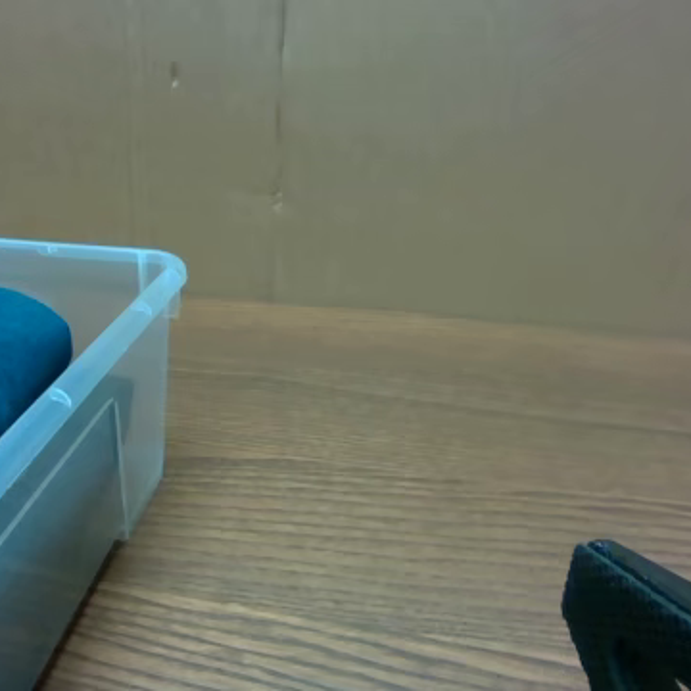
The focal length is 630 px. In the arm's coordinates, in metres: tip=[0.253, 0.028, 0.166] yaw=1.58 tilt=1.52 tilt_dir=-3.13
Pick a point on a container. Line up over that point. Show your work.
Container: at (81, 411)
Spot straight below the gripper: below the image
Error right in the image ≈ -0.075 m
Error up in the image ≈ 0.130 m
Image right, in the arm's axes = (cos(yaw), sin(yaw)) = (cos(1.58), sin(1.58)) = (-0.009, 1.000)
Image up, in the arm's axes = (-sin(yaw), cos(yaw)) = (-1.000, -0.009)
Move = error right · image right + error up · image up = -0.075 · (-0.009, 1.000) + 0.130 · (-1.000, -0.009) = (-0.129, -0.076) m
New position = tip + move = (0.253, 0.028) + (-0.129, -0.076) = (0.124, -0.048) m
Distance to move = √((-0.129)² + (-0.076)²) = 0.150 m
Already lined up (within 0.02 m)? 0.150 ≥ 0.02, so no
